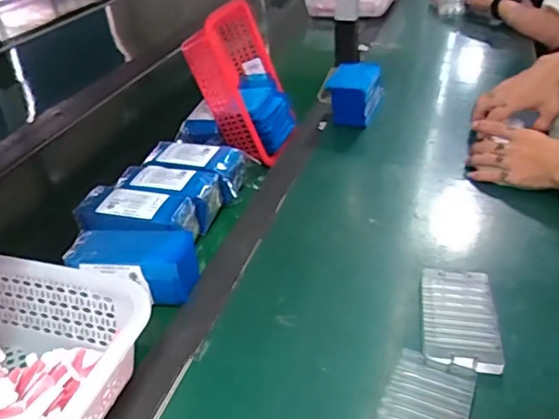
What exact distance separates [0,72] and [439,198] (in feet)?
4.332

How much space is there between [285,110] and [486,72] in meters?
0.458

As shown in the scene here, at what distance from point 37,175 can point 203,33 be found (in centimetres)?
116.1

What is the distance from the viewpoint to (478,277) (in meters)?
0.558

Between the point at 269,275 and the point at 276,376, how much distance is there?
13.9 cm

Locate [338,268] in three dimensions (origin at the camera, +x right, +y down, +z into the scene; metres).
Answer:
(0.066, 0.066, 0.592)

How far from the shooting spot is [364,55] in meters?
1.269

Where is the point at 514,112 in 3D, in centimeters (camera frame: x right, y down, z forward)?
(36.6, -15.1, 82.7)

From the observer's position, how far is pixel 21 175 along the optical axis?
5.350ft

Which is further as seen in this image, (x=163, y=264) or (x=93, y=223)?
(x=93, y=223)

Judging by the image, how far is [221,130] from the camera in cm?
79.4

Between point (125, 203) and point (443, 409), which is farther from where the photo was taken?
point (125, 203)

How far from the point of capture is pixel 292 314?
53.8 cm

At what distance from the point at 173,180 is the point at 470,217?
37.4 centimetres

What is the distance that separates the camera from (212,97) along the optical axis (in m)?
0.775

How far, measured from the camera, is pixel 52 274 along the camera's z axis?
491 millimetres

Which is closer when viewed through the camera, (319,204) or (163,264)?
(163,264)

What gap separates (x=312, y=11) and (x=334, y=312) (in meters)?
1.222

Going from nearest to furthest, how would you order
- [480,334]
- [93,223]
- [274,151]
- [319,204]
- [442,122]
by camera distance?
[480,334], [93,223], [319,204], [274,151], [442,122]

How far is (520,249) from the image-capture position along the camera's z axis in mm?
609

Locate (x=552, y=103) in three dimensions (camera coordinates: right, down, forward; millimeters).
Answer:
(420, -163, 821)

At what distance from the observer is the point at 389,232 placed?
648 mm

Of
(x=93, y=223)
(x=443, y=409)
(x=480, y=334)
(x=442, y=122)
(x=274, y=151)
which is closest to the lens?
(x=443, y=409)
